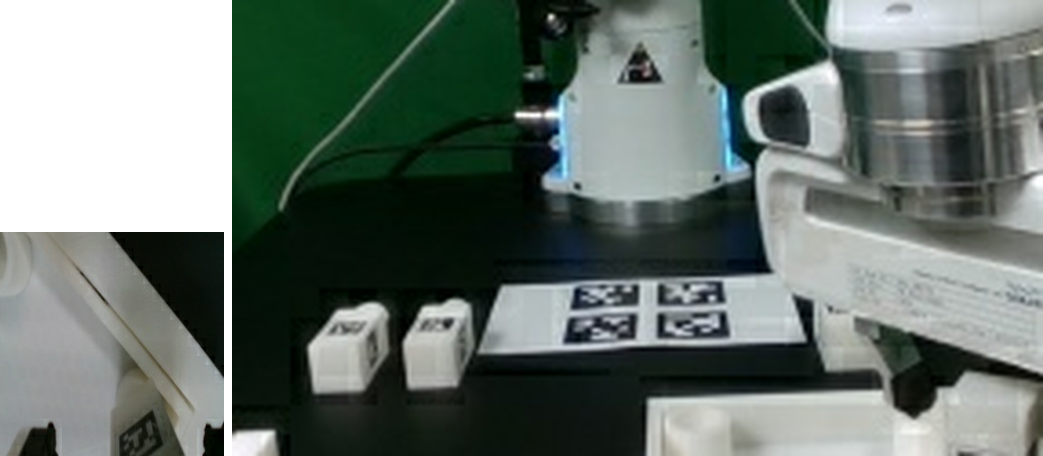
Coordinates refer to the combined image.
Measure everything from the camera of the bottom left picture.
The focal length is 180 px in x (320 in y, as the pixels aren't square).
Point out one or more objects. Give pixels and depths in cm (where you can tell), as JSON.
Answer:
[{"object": "white leg", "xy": [142, 437], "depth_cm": 8.5}, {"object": "wide white tray", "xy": [57, 367], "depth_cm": 14.0}, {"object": "round corner socket", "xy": [6, 260]}]

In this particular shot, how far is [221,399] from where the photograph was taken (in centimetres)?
11.6

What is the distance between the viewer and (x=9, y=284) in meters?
0.114

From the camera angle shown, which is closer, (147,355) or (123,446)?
(123,446)

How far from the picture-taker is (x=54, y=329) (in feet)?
0.448

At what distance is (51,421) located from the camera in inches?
5.75

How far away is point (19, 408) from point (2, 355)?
0.026 meters

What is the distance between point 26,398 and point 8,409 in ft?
0.052

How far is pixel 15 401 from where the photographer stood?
0.143m

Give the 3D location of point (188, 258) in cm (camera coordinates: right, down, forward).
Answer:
(5.7, -3.6, 13.2)

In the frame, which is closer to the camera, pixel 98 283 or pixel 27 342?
pixel 98 283

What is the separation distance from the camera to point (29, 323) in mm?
136

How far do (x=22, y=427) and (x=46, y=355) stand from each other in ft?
0.132

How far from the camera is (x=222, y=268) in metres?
0.133

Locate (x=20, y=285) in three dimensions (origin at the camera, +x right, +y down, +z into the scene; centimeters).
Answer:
(-6.2, -2.3, 12.4)

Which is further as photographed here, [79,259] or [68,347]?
[68,347]

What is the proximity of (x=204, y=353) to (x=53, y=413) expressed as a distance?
0.375 feet

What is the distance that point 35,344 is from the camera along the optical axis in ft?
0.453
